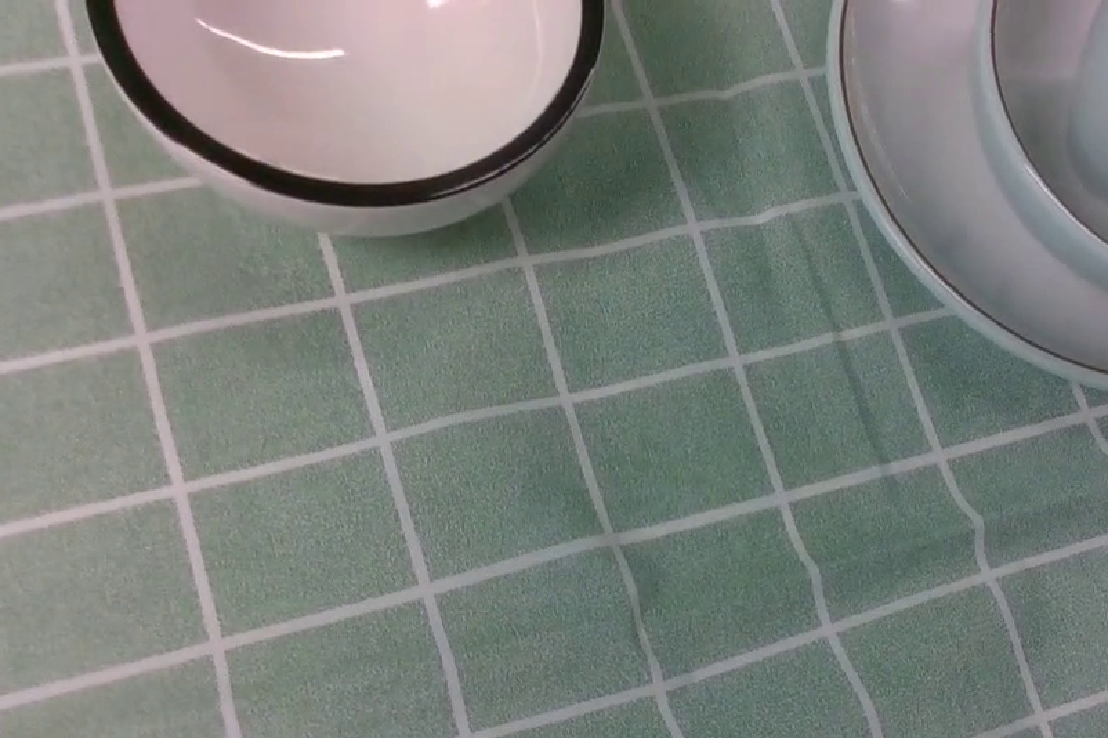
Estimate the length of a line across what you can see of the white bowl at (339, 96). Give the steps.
True size ~ 9.1 cm
Opposite edges: (138, 118), (571, 118)
Apparent size = 571 - 138 = 433 px
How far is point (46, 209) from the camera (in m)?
0.308
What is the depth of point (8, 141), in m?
0.310
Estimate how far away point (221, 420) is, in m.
0.302
